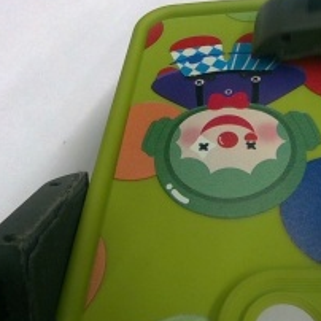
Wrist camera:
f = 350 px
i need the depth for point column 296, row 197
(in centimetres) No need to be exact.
7 cm
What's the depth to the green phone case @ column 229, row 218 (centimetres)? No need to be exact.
7 cm
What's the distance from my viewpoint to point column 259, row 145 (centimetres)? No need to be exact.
8 cm
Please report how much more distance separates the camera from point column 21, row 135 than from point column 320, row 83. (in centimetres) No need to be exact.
10 cm
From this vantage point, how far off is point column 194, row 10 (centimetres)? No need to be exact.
12 cm
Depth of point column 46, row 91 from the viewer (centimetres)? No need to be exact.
20 cm
